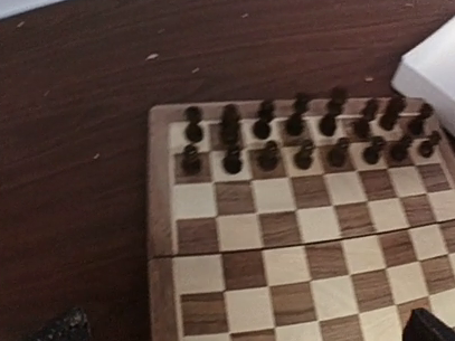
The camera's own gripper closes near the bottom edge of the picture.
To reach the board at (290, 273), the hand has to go right.
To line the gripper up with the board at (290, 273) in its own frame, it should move 0.03 m to the right and 0.10 m down.
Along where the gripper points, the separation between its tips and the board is 0.13 m.
